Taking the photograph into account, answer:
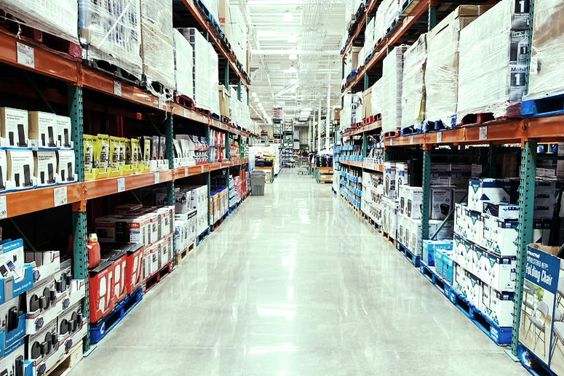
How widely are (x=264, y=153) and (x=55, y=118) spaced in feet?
62.6

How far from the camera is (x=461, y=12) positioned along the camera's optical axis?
3471mm

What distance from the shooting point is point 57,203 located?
2377 mm

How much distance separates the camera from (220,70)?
9.49m

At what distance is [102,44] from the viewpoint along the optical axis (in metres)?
2.71

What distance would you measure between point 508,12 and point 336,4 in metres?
10.4

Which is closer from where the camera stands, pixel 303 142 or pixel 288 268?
pixel 288 268

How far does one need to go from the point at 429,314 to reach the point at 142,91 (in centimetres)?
336

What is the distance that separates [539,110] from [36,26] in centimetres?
298

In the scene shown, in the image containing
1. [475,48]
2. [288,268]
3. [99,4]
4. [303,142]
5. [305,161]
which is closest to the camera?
[99,4]

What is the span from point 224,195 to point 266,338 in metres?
5.53

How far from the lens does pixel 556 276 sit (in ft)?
7.58

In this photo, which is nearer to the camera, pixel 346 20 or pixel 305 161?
pixel 346 20

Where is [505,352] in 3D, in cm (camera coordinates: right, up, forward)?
(162, -119, 282)

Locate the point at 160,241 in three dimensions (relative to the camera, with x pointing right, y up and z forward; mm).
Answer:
(-1328, -582, 4264)

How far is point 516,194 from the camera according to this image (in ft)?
10.5

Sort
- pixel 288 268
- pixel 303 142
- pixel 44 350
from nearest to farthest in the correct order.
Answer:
pixel 44 350
pixel 288 268
pixel 303 142

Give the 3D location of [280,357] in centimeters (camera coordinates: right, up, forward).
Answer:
(-1, -120, 274)

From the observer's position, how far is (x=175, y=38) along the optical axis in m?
4.39

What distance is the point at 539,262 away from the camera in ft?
8.15

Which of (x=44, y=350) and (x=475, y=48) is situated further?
(x=475, y=48)

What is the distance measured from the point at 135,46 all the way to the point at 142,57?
0.21 metres

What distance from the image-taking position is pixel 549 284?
238 cm
